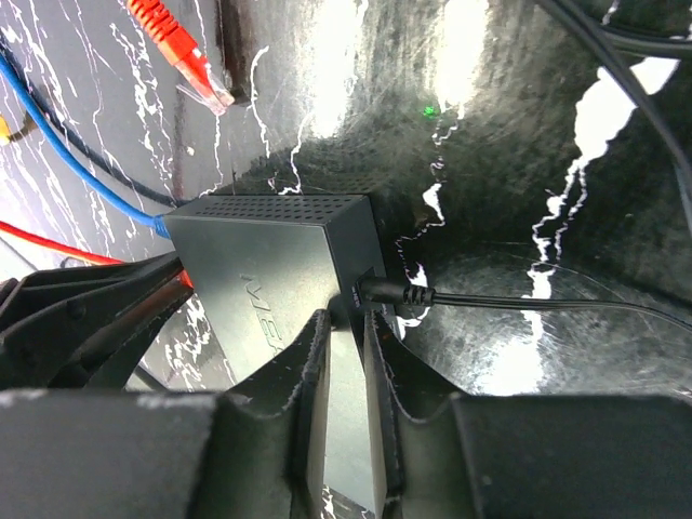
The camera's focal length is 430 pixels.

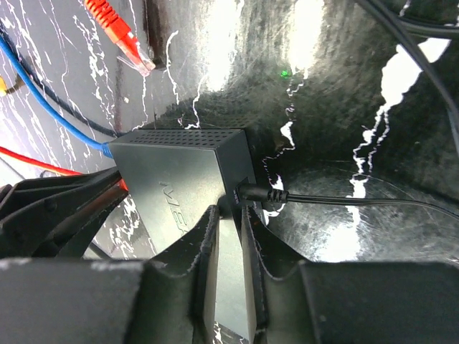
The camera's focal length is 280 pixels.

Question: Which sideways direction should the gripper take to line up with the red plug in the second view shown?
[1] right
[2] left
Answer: 2

